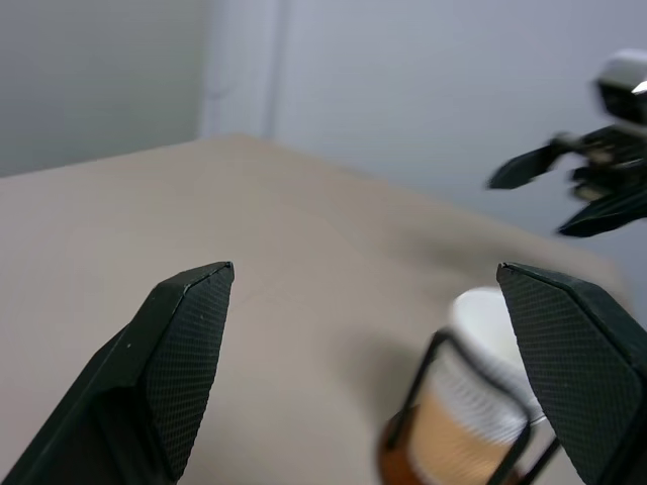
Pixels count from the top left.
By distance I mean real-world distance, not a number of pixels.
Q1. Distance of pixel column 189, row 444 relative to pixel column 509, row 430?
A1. 18.5 cm

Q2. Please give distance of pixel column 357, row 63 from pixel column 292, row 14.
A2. 18.3 cm

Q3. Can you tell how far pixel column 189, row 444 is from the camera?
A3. 7.3 cm

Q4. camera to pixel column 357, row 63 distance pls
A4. 84.9 cm

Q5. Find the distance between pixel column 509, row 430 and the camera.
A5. 20.2 cm

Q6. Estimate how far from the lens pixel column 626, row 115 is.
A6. 30.1 cm

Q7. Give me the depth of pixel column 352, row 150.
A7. 90.5 cm

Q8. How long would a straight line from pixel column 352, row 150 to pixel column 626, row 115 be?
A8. 63.7 cm

